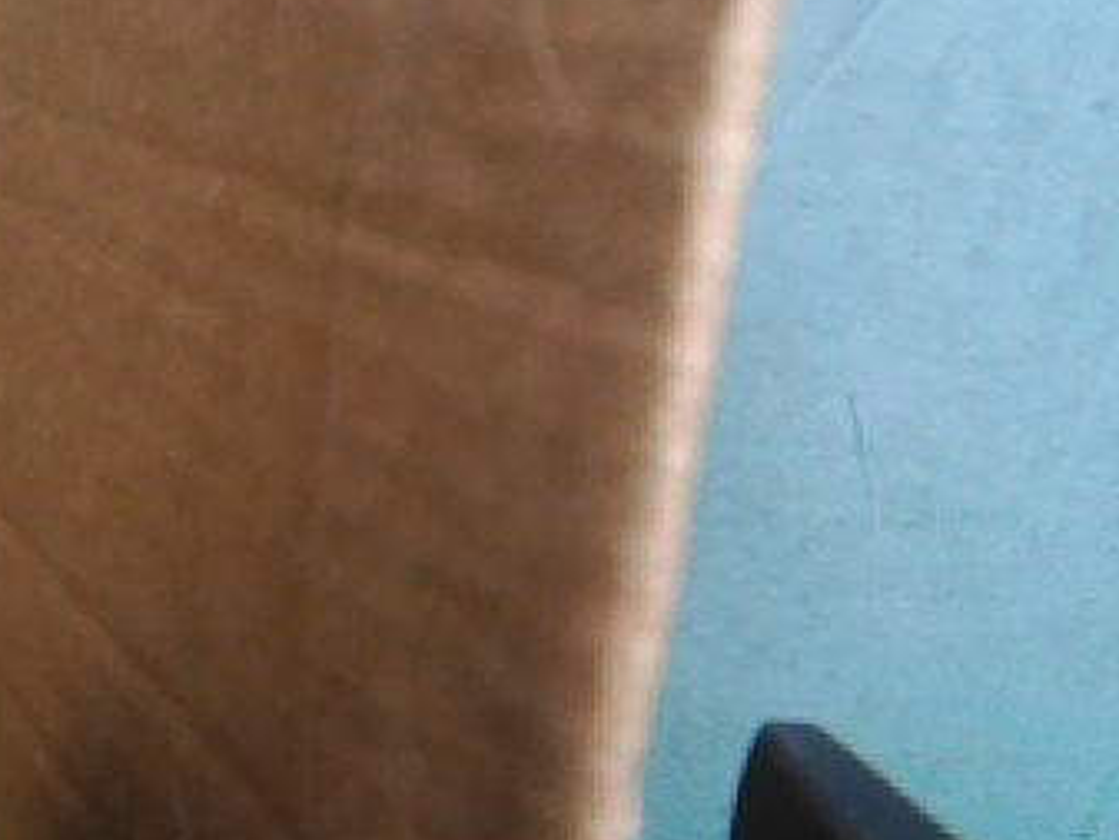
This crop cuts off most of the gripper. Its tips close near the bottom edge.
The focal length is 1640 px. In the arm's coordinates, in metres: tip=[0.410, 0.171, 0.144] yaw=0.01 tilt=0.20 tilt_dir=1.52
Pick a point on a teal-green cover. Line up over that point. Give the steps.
Teal-green cover: pixel (1090, 180)
Spot straight below the gripper: (327, 625)
Error right in the picture ≈ 0.078 m
Error up in the picture ≈ 0.048 m
Picture right, in the arm's axes = (cos(yaw), sin(yaw)) = (cos(0.01), sin(0.01)) = (1.000, 0.010)
Picture up, in the arm's axes = (-sin(yaw), cos(yaw)) = (-0.010, 1.000)
Move = error right × picture right + error up × picture up = 0.078 × (1.000, 0.010) + 0.048 × (-0.010, 1.000) = (0.078, 0.049) m
New position = tip + move = (0.410, 0.171) + (0.078, 0.049) = (0.488, 0.220) m
Length of the move = √(0.078² + 0.049²) = 0.092 m
Lined up before moving (within 0.02 m)? 0.092 ≥ 0.02, so no
